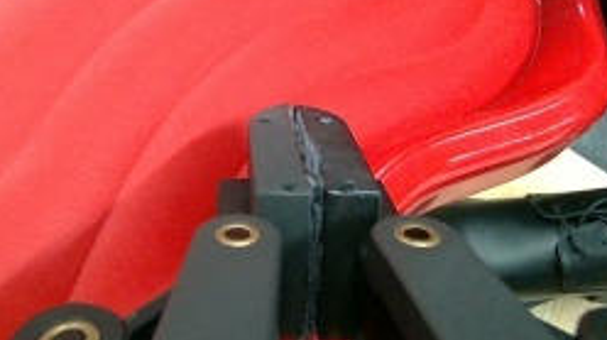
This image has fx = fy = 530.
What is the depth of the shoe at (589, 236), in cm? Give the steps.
Actual size ≈ 8.3 cm
Edges: (585, 192), (596, 299)
Apparent size = √((596 − 585)² + (299 − 192)²) = 108 px
Distance from the camera = focal length × actual size ÷ apparent size = 530 × 8.3 ÷ 108 = 40.7 cm
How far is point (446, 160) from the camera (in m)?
0.120
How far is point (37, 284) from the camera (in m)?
0.090
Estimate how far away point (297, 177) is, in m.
0.082
